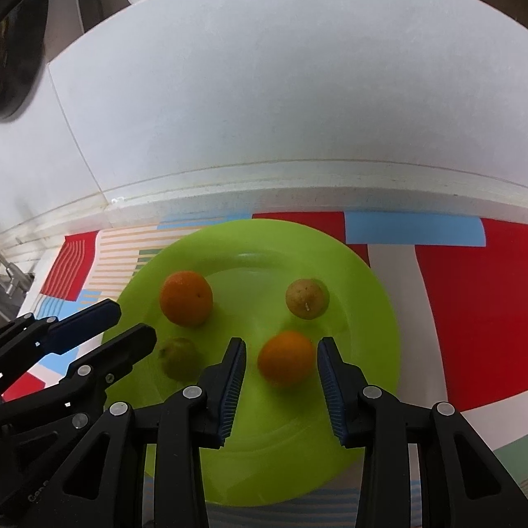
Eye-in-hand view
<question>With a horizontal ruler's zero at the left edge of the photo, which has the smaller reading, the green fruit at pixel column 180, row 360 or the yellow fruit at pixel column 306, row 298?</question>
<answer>the green fruit</answer>
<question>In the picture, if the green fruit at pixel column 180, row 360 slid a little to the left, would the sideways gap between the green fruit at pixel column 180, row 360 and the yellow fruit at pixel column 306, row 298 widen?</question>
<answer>yes</answer>
